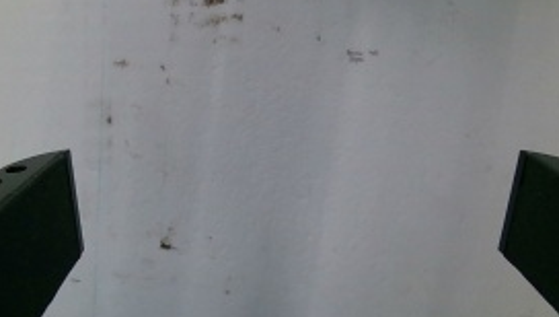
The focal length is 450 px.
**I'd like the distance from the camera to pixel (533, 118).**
Close to 23.8 centimetres.

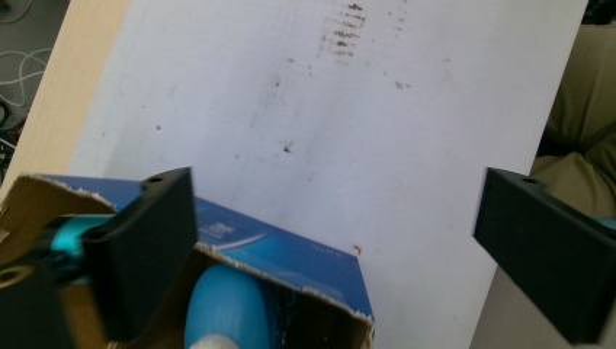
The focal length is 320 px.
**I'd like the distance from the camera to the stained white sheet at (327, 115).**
Close to 35.6 centimetres.

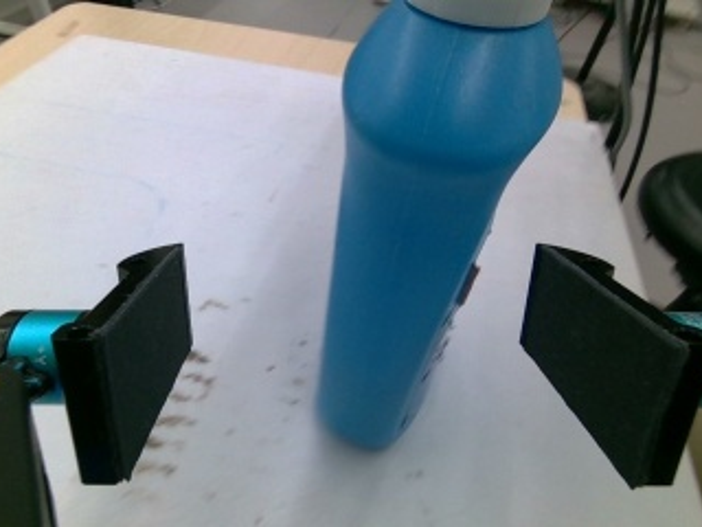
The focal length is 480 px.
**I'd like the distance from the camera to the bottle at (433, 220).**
Close to 11.9 centimetres.

